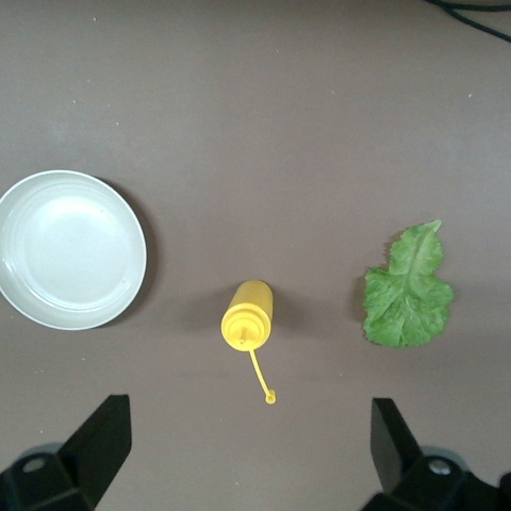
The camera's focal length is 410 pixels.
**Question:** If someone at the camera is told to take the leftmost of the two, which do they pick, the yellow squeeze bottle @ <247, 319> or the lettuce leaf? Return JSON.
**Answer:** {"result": "the yellow squeeze bottle"}

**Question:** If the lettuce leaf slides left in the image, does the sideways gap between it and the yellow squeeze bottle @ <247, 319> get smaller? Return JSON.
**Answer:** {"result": "yes"}

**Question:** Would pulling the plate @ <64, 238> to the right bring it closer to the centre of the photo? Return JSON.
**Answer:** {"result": "yes"}

